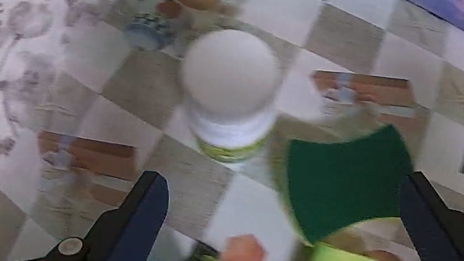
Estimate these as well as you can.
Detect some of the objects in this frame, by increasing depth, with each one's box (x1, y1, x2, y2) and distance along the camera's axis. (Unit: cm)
1. white plastic bottle: [181, 30, 281, 162]; 17.5 cm
2. dark green sponge: [287, 125, 413, 244]; 23.0 cm

